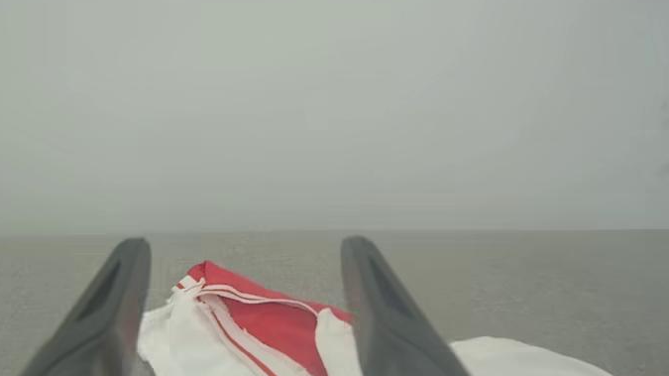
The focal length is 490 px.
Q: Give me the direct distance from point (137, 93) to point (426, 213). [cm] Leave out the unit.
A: 41.9
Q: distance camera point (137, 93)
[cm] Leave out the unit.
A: 53.5
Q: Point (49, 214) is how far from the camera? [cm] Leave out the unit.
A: 55.8
